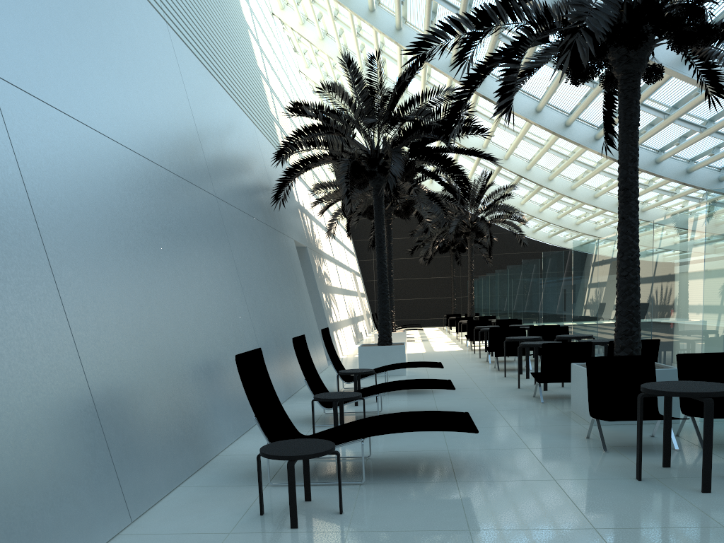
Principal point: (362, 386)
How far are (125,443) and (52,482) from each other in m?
0.99

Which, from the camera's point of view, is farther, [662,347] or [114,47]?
[662,347]

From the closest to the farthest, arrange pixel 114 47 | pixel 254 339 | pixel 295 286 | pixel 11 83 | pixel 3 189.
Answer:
pixel 3 189 < pixel 11 83 < pixel 114 47 < pixel 254 339 < pixel 295 286

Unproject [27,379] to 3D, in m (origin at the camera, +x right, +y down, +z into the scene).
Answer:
(-2.05, -0.04, 3.78)

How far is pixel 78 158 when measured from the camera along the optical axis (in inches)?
204

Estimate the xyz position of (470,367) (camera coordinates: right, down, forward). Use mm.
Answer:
(2502, -436, 14213)

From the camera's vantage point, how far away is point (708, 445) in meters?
4.65

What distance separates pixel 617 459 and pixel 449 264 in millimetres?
32723

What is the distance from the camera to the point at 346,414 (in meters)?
8.73

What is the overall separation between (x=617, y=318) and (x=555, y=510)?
4051 millimetres

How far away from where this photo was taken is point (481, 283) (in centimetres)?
2933

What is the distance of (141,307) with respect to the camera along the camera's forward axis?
5.63 m

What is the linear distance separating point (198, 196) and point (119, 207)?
106 inches

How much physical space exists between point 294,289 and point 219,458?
25.5 feet

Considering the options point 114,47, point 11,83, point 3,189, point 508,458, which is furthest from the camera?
point 114,47

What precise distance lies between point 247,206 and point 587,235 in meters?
26.7

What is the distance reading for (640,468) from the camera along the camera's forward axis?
506 centimetres

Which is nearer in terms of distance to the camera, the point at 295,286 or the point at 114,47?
the point at 114,47

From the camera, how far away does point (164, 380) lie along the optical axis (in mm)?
5732

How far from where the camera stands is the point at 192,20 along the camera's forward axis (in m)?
10.5

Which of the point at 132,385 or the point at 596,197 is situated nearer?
the point at 132,385

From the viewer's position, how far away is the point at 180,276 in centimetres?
684

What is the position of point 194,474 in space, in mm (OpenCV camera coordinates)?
(-1591, 839, 5842)
